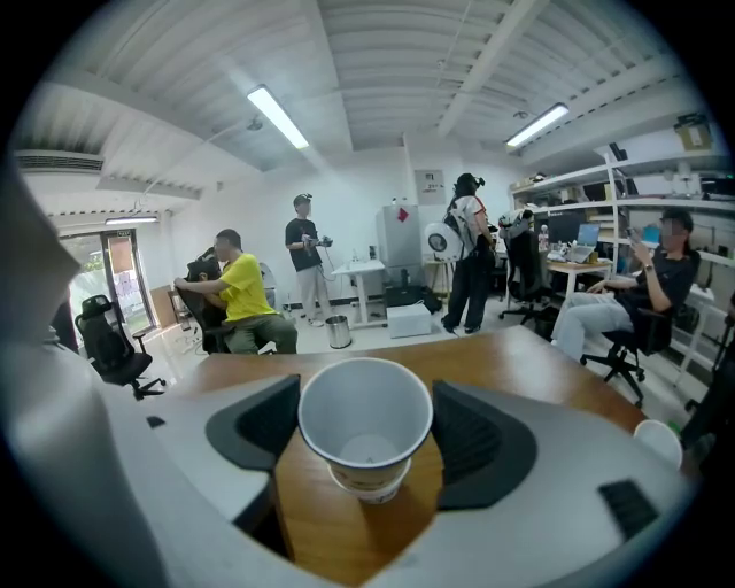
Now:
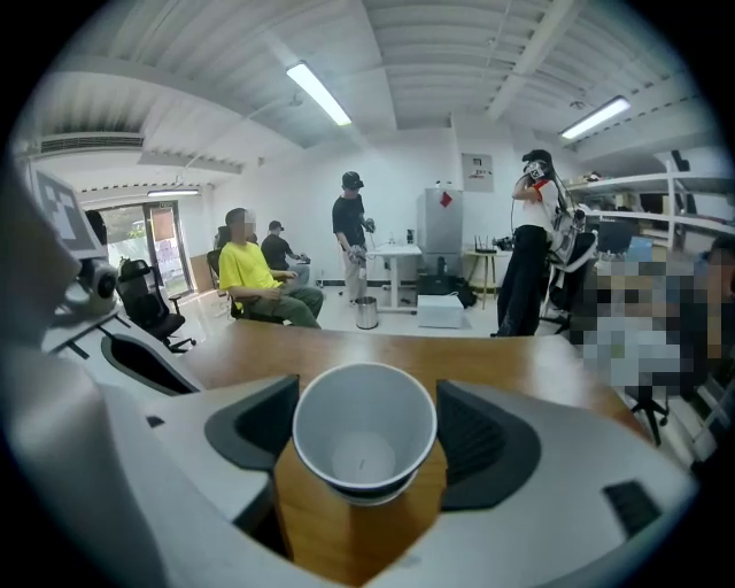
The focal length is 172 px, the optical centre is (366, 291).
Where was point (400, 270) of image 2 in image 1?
[366, 286]
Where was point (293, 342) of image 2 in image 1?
[275, 367]
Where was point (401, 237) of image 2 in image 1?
[364, 253]
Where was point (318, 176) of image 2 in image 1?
[278, 199]
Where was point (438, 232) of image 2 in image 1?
[398, 246]
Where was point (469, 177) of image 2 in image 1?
[422, 192]
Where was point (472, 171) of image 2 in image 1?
[425, 186]
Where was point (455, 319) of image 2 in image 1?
[425, 326]
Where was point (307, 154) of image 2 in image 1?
[265, 177]
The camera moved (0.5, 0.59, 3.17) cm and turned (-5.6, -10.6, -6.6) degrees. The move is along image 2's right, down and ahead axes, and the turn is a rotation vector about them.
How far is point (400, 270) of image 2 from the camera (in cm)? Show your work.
In image 1: (366, 286)
Lens distortion: small
With the camera's turn undone = (366, 286) rotated by (5.6, 10.6, 6.6) degrees = (400, 271)
Parallax in y = 271 - 270 = 1 px, too small to triangulate
Estimated depth ≈ 289.8 cm
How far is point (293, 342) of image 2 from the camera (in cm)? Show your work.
In image 1: (275, 367)
Lens distortion: too large to triangulate
Estimated depth ≈ 39.7 cm
